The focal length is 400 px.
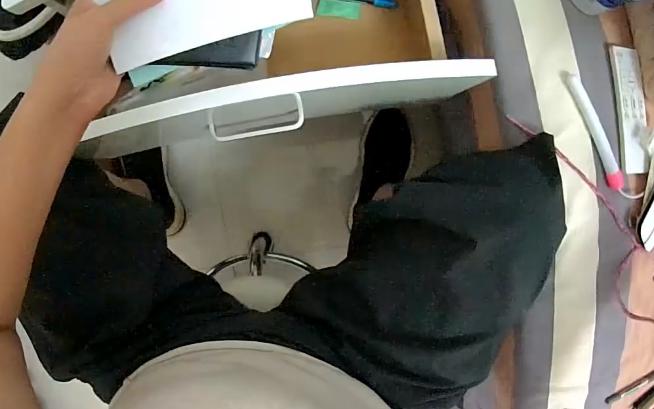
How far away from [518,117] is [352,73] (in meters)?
0.183

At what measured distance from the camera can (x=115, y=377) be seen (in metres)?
0.354

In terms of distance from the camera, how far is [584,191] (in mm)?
359

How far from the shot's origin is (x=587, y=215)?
363 millimetres

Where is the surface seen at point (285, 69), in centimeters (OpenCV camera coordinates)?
(-4.6, -15.5, 43.9)

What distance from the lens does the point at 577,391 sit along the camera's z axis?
389mm

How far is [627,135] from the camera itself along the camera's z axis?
348 mm

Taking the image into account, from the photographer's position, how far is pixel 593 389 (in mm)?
390

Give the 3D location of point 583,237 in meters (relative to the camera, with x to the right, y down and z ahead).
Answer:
(0.275, 0.029, 0.367)

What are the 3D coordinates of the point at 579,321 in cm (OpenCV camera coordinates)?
(29.2, 12.7, 38.0)

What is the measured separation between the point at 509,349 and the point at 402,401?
0.538ft

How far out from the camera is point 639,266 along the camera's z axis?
14.64 inches

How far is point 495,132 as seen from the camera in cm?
41.3

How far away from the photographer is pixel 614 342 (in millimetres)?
385
